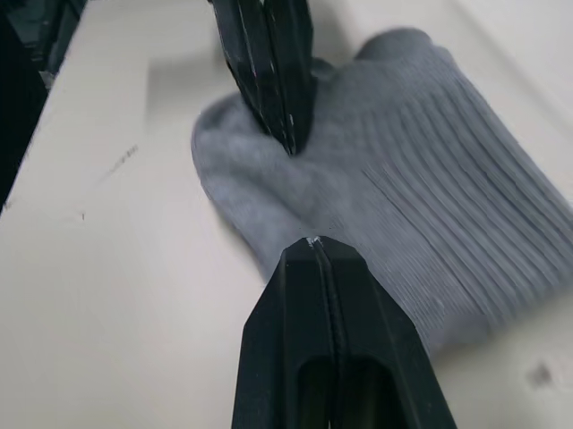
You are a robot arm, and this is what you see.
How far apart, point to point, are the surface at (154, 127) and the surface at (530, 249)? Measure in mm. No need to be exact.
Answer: It comes to 150 mm.
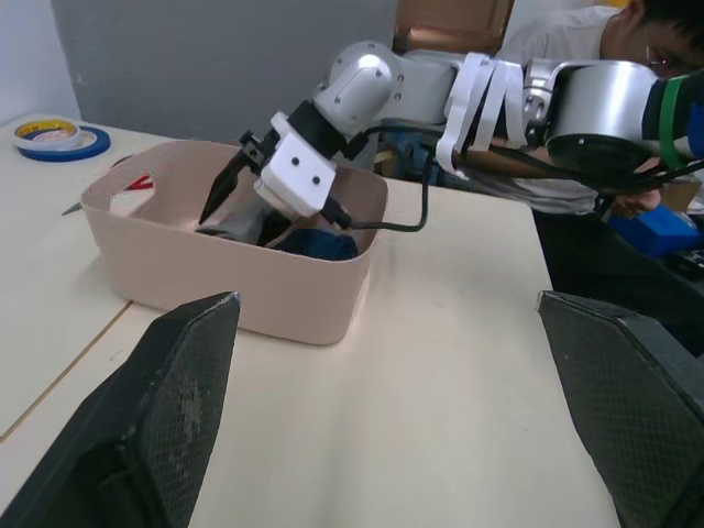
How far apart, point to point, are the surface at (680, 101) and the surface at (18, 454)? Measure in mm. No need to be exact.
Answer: It comes to 471 mm.
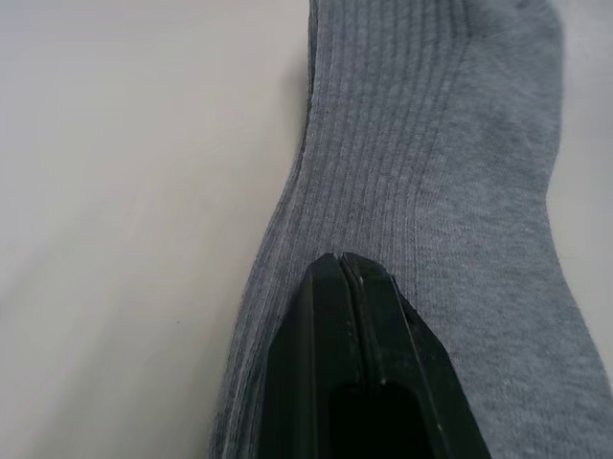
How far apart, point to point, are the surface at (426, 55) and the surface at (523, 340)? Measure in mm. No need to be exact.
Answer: It comes to 87 mm.
